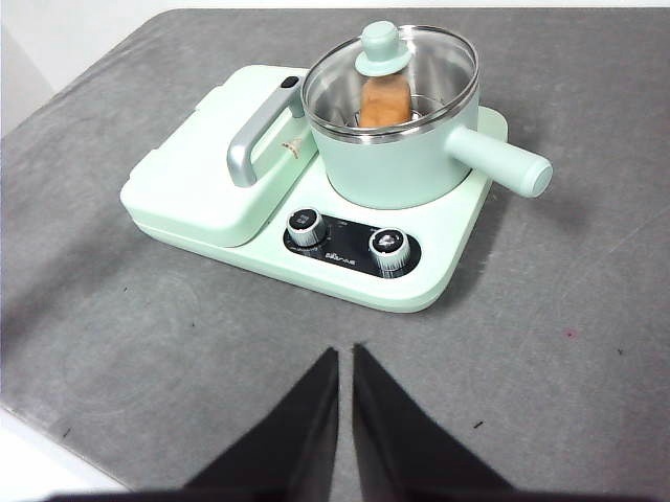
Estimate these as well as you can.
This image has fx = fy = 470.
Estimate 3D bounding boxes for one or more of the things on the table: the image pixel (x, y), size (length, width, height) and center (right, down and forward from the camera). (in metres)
mint green electric cooker: [273, 173]; [0.393, 0.244, 0.177]; [-0.005, -0.094, 0.457] m

